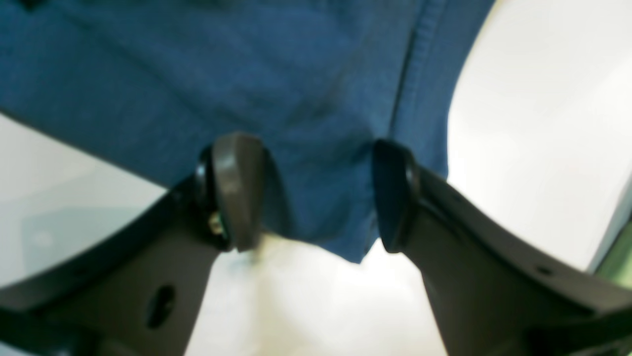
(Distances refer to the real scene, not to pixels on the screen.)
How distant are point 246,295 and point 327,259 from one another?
43 millimetres

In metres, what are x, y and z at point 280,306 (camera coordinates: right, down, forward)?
(-0.018, 0.063, 0.134)

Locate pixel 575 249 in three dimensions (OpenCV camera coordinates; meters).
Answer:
(0.148, 0.040, 0.152)

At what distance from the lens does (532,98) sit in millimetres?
128

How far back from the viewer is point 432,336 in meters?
0.152

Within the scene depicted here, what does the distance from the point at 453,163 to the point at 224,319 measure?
133 millimetres

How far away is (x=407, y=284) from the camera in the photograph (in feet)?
0.466

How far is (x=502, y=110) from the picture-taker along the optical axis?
12.7cm

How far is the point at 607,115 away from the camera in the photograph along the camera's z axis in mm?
136

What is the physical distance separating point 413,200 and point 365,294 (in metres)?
0.079

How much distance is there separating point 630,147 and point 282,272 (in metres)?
0.197

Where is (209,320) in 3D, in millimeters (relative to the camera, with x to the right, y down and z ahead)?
(-52, 68, 130)

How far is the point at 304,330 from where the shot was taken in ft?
0.455

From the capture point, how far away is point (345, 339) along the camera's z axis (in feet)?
0.471

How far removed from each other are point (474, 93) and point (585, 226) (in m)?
0.106

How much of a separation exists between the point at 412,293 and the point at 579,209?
0.103 meters

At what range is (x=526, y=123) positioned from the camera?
5.13 inches

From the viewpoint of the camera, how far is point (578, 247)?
0.499ft
